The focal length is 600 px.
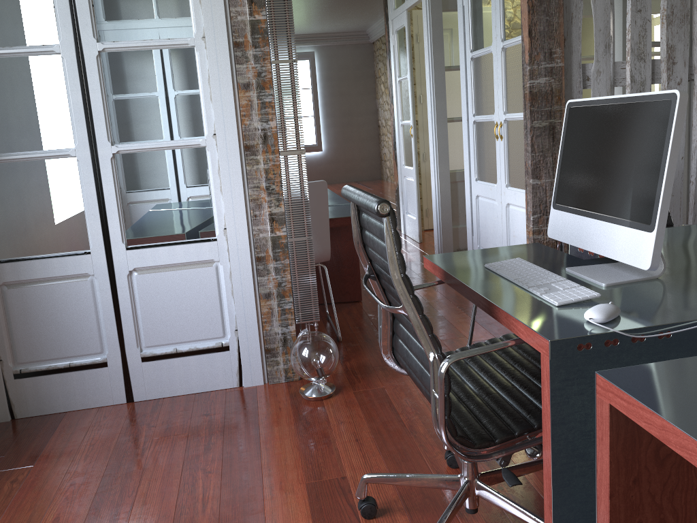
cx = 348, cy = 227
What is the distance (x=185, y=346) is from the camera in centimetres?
282

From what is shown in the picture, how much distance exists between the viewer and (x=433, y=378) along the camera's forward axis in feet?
4.65

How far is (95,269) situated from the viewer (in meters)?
2.68

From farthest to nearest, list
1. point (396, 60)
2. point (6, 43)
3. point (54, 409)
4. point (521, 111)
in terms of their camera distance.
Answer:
point (396, 60), point (521, 111), point (54, 409), point (6, 43)

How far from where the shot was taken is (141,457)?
2.31m

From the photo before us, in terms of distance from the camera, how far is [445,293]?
416cm

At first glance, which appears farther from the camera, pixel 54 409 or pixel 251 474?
pixel 54 409

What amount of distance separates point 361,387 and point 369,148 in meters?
10.1

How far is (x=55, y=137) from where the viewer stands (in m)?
2.58

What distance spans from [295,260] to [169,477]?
3.43ft

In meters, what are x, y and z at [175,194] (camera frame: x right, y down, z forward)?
(-0.77, -0.15, 2.71)

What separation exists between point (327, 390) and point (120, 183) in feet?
4.27

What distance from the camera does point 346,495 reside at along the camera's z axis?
1.98m

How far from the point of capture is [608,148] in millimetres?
1589

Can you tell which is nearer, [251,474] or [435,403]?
[435,403]

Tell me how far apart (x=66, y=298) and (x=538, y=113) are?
7.58 feet

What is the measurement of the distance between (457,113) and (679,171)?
239 centimetres

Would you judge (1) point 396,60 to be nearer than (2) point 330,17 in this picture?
Yes

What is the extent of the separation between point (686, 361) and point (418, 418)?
1506 millimetres

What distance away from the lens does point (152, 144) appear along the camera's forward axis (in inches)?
104

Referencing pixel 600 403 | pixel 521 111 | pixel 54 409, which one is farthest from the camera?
pixel 521 111

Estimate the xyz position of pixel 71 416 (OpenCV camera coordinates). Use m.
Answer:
(-1.25, 0.85, 2.71)

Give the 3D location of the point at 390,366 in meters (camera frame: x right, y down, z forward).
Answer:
(0.13, 0.44, 1.91)
